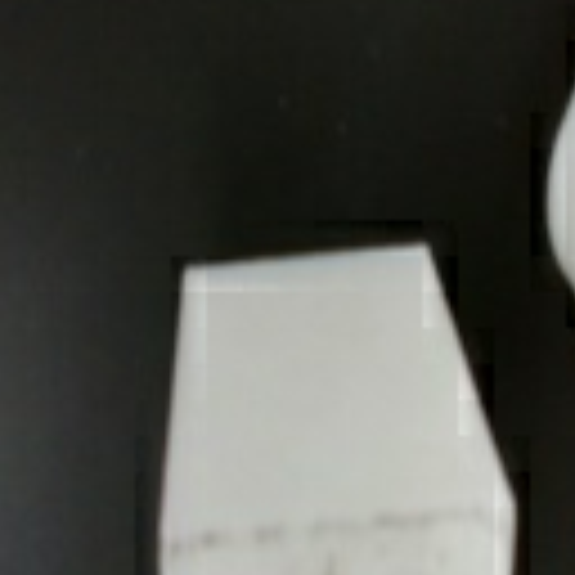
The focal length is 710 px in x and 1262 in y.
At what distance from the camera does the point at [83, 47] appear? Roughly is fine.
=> The distance between the lens and the point at [83, 47] is 10 cm.
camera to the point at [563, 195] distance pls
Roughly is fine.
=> The estimated depth of the point at [563, 195] from the camera is 10 cm.
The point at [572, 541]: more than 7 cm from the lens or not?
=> Yes.
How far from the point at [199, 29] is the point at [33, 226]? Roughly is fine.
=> Taking depth into account, the point at [33, 226] and the point at [199, 29] are 3 cm apart.
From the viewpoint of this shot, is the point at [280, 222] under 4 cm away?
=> No.
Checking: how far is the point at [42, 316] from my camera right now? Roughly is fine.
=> The distance between the lens and the point at [42, 316] is 11 cm.
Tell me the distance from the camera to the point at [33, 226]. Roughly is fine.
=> The point at [33, 226] has a depth from the camera of 10 cm.
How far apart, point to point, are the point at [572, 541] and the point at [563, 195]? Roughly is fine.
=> As the crow flies, the point at [572, 541] to the point at [563, 195] is 5 cm.
